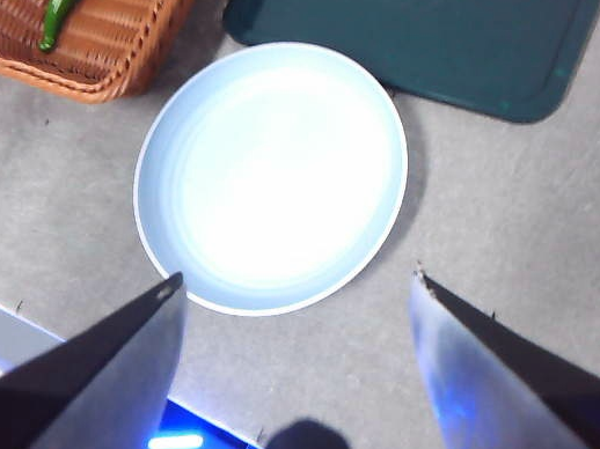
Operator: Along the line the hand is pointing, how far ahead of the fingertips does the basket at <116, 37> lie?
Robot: Roughly 37 cm ahead of the tips.
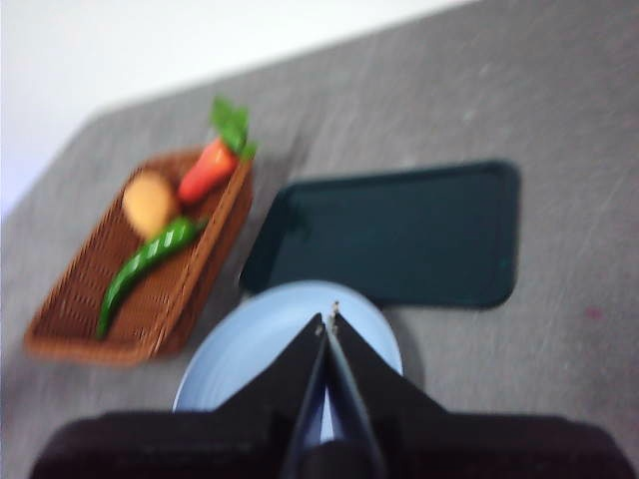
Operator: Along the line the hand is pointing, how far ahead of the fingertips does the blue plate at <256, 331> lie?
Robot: Roughly 26 cm ahead of the tips.
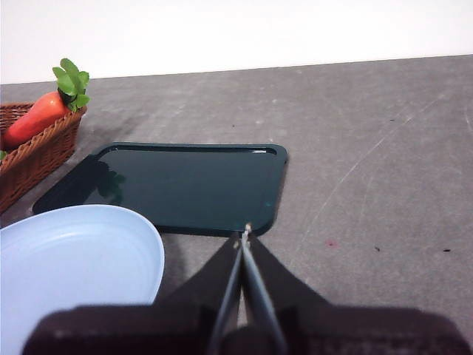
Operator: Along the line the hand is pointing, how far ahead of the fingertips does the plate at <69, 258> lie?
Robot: Roughly 15 cm ahead of the tips.
